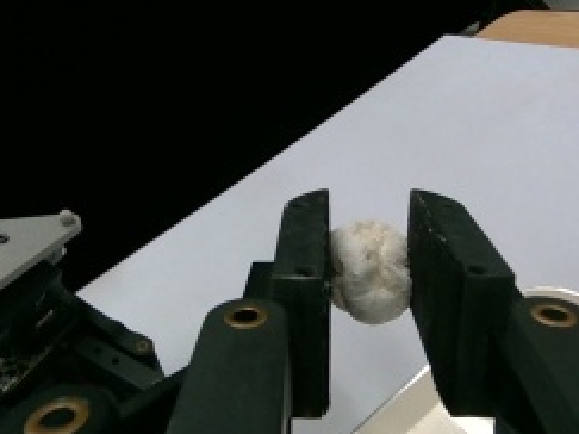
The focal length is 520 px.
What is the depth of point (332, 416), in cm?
27.1
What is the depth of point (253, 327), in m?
0.067
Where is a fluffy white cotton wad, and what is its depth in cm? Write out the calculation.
Position in the image: (370, 294)
Opposite edges: (370, 220), (370, 323)
Span in the image = 323 - 220 = 103 px
Real span ≈ 1.9 cm
Distance = focal length * real span / span in the image = 520 * 1.9 / 103 = 9.6 cm
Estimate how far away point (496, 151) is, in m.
0.388
